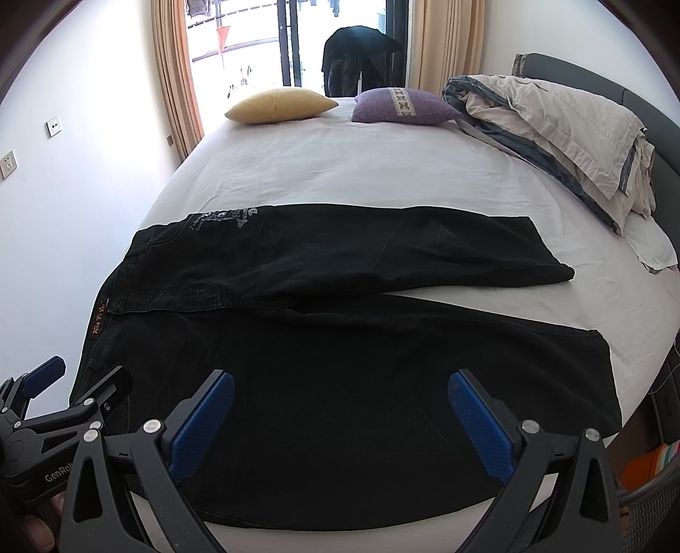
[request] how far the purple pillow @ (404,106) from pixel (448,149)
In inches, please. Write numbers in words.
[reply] Twelve inches.
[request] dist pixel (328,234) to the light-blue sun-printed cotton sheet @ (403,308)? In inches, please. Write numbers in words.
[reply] Light-blue sun-printed cotton sheet not visible.
